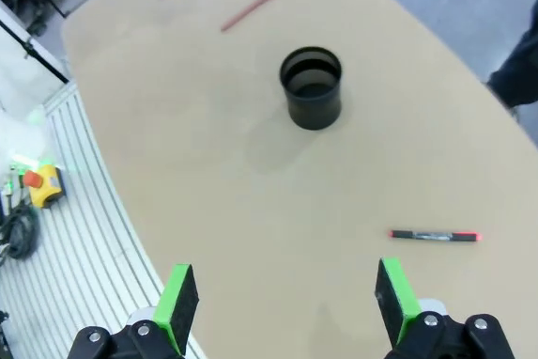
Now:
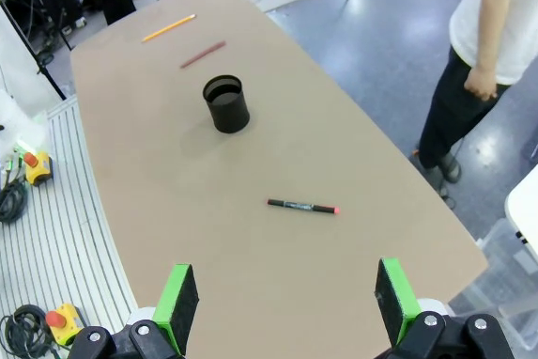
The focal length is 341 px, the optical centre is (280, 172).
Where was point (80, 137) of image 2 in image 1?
[91, 135]
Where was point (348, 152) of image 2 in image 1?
[482, 151]
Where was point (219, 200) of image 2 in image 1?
[321, 236]
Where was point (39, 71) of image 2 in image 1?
[27, 55]
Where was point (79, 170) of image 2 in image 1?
[98, 181]
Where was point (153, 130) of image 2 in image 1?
[199, 130]
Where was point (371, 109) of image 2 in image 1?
hidden
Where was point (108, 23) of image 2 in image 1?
out of view
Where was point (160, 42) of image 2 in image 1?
out of view
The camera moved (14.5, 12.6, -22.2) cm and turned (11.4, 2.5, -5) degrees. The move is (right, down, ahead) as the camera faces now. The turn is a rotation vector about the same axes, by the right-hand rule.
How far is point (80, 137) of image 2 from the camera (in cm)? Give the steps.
Same point in image 1: (91, 135)
Lens distortion: too large to triangulate
Depth ~ 95.7 cm
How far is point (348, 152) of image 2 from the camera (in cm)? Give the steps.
Same point in image 1: (482, 151)
Lens distortion: too large to triangulate
Depth ~ 68.4 cm
